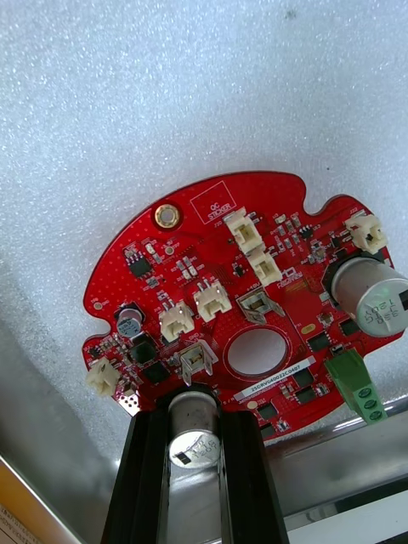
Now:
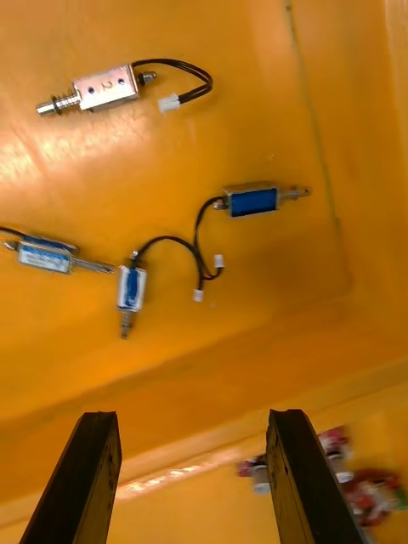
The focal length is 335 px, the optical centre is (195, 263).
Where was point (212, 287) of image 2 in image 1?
out of view
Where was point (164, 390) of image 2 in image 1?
out of view
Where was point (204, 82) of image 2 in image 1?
out of view
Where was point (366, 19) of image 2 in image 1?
out of view
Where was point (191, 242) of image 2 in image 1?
out of view
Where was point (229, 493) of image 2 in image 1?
out of view
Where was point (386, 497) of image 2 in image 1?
out of view
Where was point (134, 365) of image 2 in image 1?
out of view
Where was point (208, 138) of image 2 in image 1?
out of view
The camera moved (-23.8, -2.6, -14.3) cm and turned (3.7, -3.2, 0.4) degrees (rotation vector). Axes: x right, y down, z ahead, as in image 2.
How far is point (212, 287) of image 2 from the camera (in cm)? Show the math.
Match in image 1: out of view, so can't triangulate
Depth ≈ 21.9 cm
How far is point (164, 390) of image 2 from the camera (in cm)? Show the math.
Match in image 1: out of view, so can't triangulate
Depth ≈ 21.5 cm
